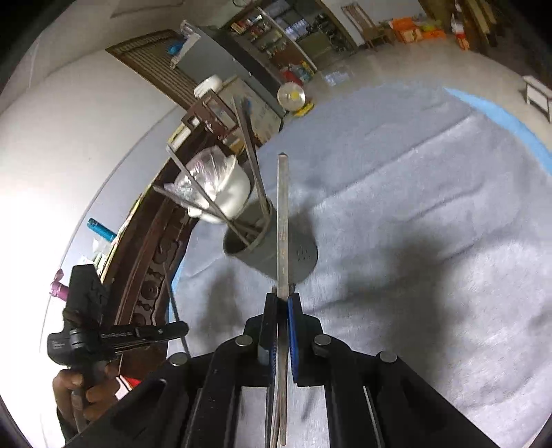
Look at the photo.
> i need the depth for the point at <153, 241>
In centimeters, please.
roughly 55.3 centimeters
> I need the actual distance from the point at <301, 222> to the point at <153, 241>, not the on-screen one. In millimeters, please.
roughly 464 millimeters
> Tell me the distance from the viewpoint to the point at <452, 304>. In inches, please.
roughly 5.6 inches
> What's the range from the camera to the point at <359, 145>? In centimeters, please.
roughly 33.8 centimeters
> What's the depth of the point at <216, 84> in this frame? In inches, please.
roughly 65.0 inches
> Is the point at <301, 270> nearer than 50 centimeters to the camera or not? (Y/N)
Y
